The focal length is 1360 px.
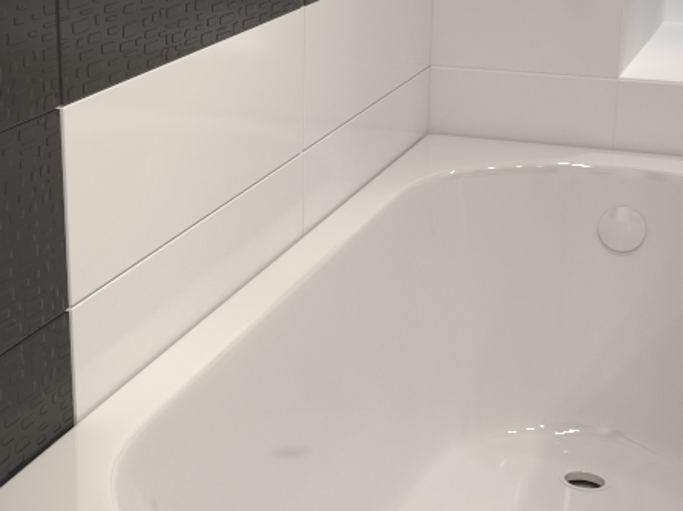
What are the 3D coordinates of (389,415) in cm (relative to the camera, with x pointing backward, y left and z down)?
(-293, -10, 34)

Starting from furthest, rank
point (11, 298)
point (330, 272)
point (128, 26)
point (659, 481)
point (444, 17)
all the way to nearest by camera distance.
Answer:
point (444, 17) > point (659, 481) > point (330, 272) > point (128, 26) > point (11, 298)

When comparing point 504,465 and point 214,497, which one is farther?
point 504,465

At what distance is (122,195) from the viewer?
192cm

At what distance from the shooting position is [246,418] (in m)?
2.21

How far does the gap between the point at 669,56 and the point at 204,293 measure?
1757mm

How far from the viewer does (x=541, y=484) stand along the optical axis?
10.1ft

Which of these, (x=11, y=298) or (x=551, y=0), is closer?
(x=11, y=298)

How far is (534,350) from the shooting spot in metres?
3.31

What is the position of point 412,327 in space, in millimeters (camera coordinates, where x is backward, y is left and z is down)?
(-3060, -153, 159)

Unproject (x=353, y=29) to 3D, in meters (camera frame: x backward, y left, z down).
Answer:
(-2.82, -0.02, -0.47)

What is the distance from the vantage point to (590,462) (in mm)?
3203

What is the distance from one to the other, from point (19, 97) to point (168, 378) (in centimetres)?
56

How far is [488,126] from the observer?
135 inches

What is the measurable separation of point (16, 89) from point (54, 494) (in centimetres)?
51

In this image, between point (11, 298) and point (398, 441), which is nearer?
point (11, 298)

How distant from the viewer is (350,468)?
270cm

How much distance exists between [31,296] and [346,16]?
1.24 meters

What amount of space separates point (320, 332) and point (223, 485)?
469mm

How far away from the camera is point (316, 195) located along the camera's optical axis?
2727 millimetres

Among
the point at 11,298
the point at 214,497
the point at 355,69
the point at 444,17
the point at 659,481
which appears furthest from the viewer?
the point at 444,17

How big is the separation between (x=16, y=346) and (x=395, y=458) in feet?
4.60

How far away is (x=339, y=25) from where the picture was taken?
273 cm
